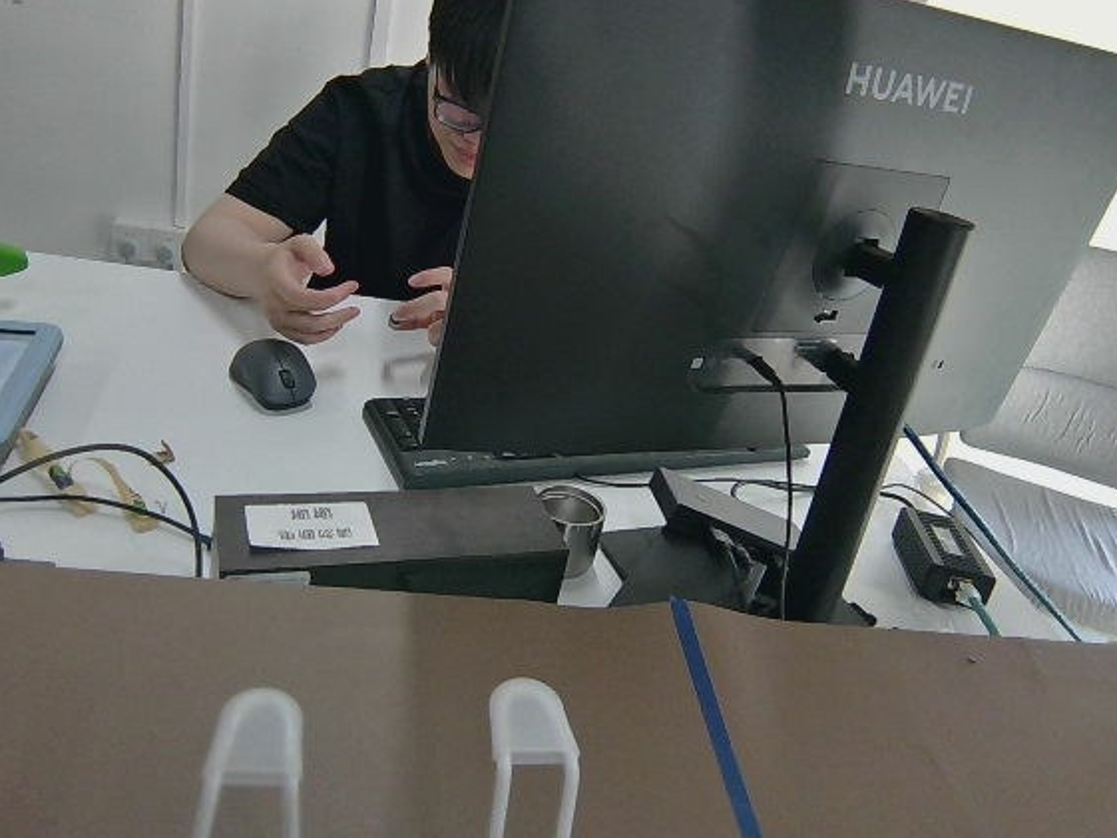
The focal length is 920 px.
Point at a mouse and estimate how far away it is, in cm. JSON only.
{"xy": [271, 369], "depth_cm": 86.7}
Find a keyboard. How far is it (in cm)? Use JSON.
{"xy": [391, 419], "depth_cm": 85.2}
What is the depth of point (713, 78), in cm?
51.6
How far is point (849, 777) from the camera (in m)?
0.442
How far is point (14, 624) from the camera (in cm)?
42.8
